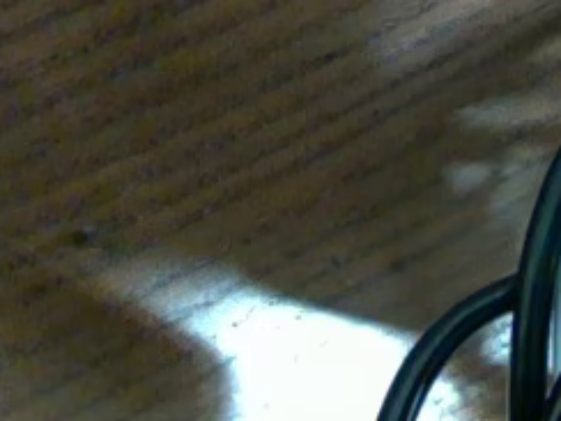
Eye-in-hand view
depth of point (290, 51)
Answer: 9.4 centimeters
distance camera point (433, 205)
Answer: 10.3 centimeters
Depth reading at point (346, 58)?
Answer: 9.5 centimeters
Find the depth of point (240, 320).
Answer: 10.4 centimeters
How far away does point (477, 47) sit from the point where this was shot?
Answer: 9.7 centimeters
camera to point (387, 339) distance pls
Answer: 10.9 centimeters
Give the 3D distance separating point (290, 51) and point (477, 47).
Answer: 2.5 centimeters
